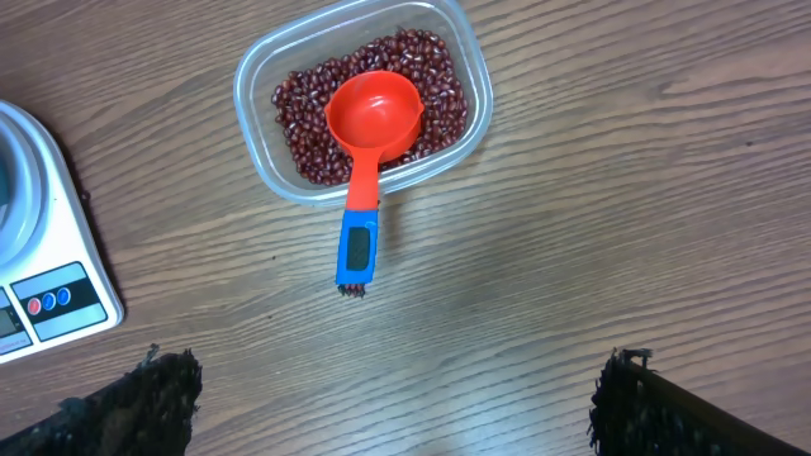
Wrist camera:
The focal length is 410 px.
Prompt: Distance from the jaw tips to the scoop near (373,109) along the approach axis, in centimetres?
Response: Approx. 23.4 cm

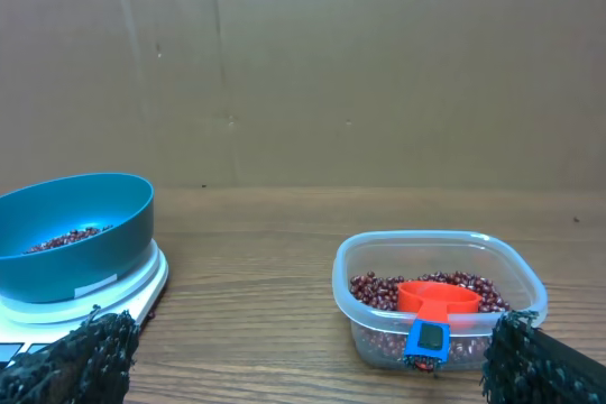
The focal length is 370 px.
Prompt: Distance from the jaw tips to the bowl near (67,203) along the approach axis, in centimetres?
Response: Approx. 29.8 cm

